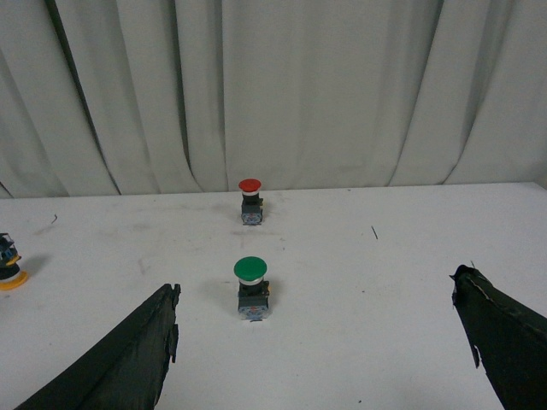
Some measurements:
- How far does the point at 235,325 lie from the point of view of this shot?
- 416 millimeters, roughly.
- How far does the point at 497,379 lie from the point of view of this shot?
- 85 millimeters, roughly.
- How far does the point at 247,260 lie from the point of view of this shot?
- 402 millimeters, roughly.
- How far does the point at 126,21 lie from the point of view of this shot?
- 506 millimeters, roughly.
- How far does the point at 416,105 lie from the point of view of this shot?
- 589 millimeters, roughly.
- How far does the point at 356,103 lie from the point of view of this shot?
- 593 millimeters, roughly.
